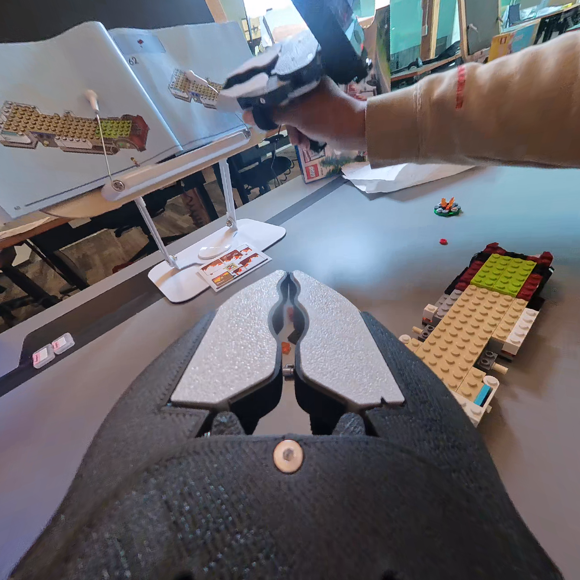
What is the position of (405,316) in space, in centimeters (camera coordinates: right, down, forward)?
(11.0, 2.6, 23.3)

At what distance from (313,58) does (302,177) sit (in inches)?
15.89

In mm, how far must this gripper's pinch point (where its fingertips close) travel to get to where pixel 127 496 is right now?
114

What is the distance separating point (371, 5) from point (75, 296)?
883mm

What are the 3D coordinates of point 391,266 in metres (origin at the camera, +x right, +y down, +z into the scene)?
(0.122, -0.029, 0.293)

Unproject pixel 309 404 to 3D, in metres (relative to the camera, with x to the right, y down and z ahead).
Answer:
(0.006, 0.034, 0.073)

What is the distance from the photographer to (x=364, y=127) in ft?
0.903

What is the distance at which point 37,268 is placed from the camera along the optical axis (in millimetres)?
3134

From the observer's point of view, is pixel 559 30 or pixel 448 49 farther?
pixel 559 30

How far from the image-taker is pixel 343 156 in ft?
1.932

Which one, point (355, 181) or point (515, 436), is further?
point (355, 181)

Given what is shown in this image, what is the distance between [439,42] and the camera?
163.54 inches

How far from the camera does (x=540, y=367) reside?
0.560ft

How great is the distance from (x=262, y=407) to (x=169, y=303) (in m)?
0.330

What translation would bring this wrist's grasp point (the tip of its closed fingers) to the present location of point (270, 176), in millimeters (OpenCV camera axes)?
(-176, -1037, 2093)

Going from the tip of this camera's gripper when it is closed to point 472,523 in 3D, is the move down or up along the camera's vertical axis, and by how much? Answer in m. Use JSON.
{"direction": "down", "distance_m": 0.049}

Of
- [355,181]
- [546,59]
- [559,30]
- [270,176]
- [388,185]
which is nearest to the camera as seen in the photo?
[546,59]

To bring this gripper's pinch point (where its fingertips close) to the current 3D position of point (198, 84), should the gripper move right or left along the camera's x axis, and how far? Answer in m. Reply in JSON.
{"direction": "left", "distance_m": 0.118}

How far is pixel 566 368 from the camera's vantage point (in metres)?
0.166

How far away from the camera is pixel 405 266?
28.6 cm

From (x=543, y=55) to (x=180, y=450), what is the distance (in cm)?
33.5

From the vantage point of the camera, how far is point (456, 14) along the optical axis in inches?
165.03

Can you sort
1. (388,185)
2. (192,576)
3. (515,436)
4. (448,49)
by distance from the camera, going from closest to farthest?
(192,576) < (515,436) < (388,185) < (448,49)

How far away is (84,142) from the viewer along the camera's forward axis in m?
0.247

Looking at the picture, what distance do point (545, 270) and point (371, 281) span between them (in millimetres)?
143

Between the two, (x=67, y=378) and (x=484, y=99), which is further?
(x=67, y=378)

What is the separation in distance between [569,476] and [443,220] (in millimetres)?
295
